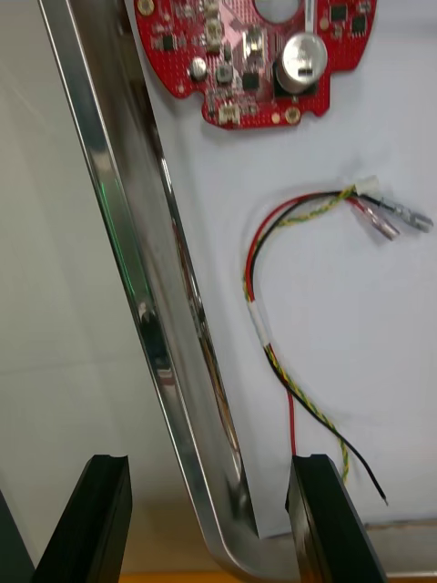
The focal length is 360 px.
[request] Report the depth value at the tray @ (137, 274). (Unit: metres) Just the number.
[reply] 0.147
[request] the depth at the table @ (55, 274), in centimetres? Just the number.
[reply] 18.7
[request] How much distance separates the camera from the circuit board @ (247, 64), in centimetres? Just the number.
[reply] 13.8
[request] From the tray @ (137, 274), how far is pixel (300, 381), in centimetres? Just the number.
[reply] 9.9
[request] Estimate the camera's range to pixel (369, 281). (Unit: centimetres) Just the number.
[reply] 16.4
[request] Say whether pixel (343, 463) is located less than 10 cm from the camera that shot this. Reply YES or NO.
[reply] NO
